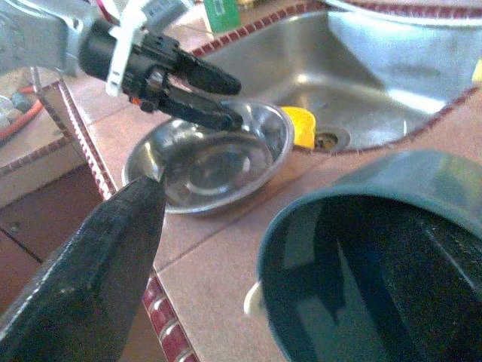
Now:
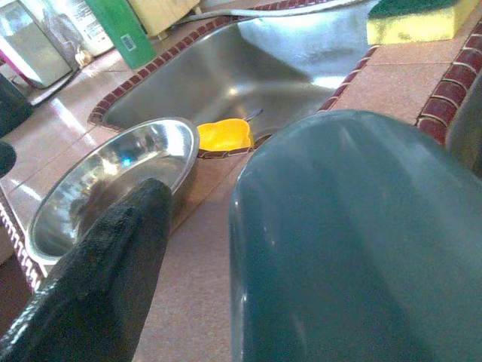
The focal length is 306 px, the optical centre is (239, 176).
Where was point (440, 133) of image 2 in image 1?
out of view
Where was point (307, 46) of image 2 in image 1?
[393, 55]
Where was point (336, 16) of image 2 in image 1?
[436, 35]
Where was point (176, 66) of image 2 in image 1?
[256, 40]
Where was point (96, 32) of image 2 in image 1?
out of view
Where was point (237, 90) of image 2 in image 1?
[306, 78]
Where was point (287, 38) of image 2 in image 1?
[375, 42]
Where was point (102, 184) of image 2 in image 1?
[185, 144]
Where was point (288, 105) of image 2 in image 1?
[353, 108]
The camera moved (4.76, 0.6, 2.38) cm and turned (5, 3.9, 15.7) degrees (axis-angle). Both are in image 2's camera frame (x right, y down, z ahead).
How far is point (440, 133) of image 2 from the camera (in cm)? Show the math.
In image 1: out of view, so can't triangulate
Depth ≈ 17.5 cm
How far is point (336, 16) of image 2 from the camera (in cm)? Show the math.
In image 1: (436, 35)
Lens distortion: small
With the camera's turn undone = (436, 35) rotated by (-5, -3.9, -15.7) degrees = (363, 29)
Disparity in x = 363 − 336 = 27 px
Pixels from centre = 363 − 239 = 124 px
Depth = (focal length × move right − pixels from centre × move ahead) ÷ disparity = (306 × 4.76 − 124 × 2.38) ÷ 27 = (1456.56 − 295.12) ÷ 27 = 1161.44 ÷ 27 = 43.0 cm
